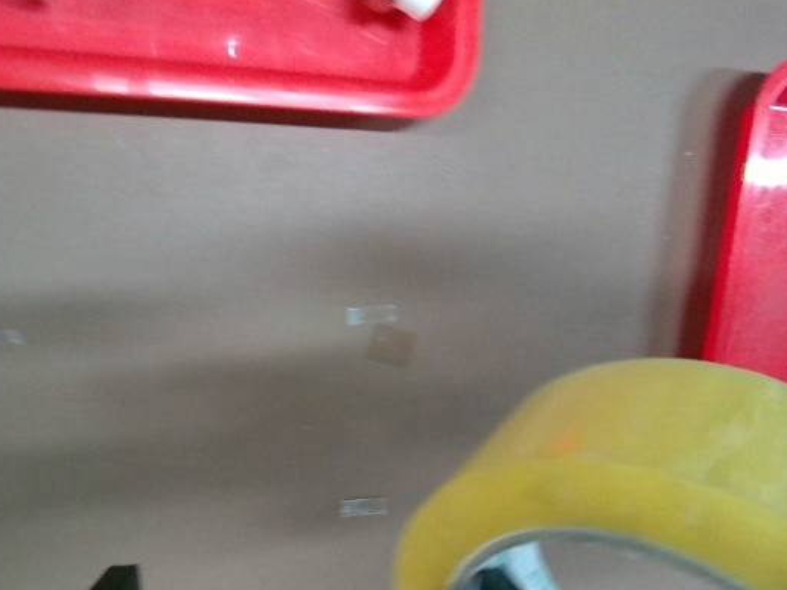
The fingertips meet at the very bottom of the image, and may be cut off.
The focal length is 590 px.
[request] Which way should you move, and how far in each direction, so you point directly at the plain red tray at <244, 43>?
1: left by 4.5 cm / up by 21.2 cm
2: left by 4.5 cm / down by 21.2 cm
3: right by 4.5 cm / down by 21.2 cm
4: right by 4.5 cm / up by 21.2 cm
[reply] 1
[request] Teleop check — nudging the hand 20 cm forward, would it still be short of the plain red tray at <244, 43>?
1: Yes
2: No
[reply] 2
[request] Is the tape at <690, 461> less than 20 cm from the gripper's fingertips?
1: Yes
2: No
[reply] 1
